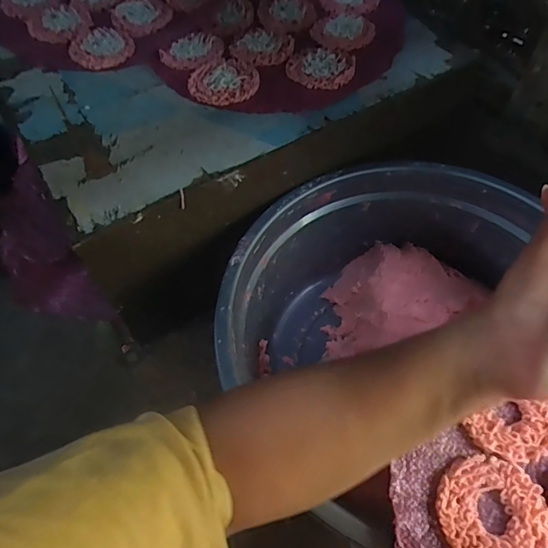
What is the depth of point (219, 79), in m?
0.525
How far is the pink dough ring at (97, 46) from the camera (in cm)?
56.2
